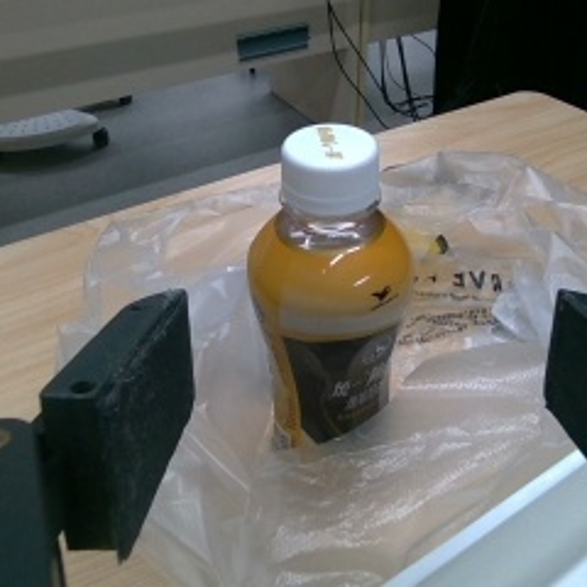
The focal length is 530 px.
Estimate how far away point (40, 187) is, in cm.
161.1
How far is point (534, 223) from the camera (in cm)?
30.9
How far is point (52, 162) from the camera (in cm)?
171.6
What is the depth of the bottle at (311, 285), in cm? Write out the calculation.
Physical size ≈ 5.4 cm
Opposite edges: (253, 295), (412, 269)
Size in the image = √((412 − 253)² + (295 − 269)²) = 161 px
Distance from the camera = focal length × physical size ÷ size in the image = 530 × 5.4 ÷ 161 = 17.8 cm
